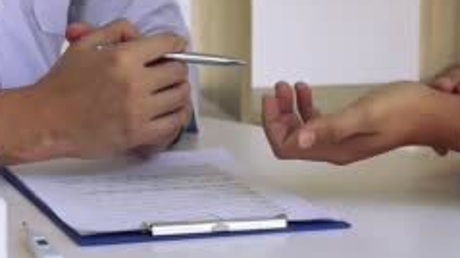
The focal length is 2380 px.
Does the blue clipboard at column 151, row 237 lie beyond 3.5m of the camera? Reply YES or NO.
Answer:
NO
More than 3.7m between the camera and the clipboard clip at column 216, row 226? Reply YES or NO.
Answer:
NO
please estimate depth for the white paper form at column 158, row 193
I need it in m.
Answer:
1.89m, roughly.
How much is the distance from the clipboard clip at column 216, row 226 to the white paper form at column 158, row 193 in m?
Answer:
Roughly 0.12m in a straight line.
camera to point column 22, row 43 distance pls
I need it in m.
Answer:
Approximately 2.21m.
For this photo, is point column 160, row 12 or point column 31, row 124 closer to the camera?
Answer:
Closer: point column 31, row 124
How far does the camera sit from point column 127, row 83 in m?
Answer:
Around 1.93m.
